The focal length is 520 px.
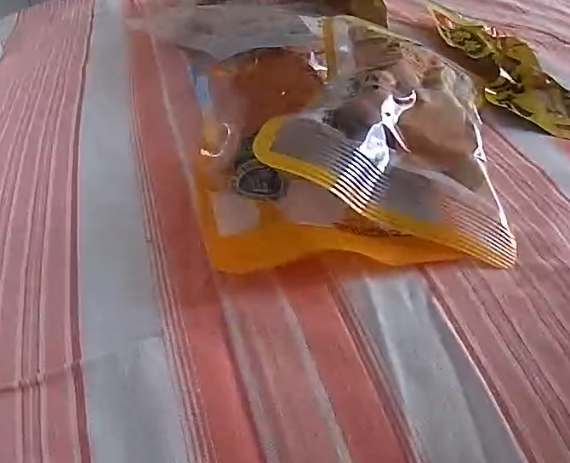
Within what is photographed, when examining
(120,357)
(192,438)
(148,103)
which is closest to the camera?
(192,438)

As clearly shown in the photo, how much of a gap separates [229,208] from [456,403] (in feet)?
0.308

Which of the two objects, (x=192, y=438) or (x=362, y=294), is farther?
(x=362, y=294)

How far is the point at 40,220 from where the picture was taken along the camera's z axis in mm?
191

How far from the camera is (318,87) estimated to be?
0.223 metres

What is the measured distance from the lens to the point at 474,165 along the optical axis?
0.183 m

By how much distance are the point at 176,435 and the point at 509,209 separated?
0.144 meters

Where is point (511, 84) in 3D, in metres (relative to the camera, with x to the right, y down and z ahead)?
(0.120, -0.087, 0.263)

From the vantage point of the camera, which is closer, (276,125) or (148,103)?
(276,125)

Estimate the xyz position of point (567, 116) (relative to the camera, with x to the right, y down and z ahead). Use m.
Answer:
(0.149, -0.072, 0.253)

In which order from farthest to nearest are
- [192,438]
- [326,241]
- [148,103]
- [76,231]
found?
[148,103] → [76,231] → [326,241] → [192,438]

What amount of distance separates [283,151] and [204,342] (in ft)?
0.211

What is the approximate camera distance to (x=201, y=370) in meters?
0.133

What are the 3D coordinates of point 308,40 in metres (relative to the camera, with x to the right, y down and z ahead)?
(0.011, -0.103, 0.266)

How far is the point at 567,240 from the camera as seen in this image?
0.575 feet

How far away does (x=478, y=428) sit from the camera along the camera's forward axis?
0.385 ft

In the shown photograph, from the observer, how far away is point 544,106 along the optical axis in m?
0.256

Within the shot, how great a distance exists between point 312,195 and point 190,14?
21.8 cm

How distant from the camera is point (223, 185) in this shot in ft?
0.604

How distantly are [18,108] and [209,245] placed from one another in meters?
0.203

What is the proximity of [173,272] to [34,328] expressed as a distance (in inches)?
1.88

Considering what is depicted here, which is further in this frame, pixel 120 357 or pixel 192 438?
pixel 120 357

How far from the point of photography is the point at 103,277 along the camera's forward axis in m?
0.163
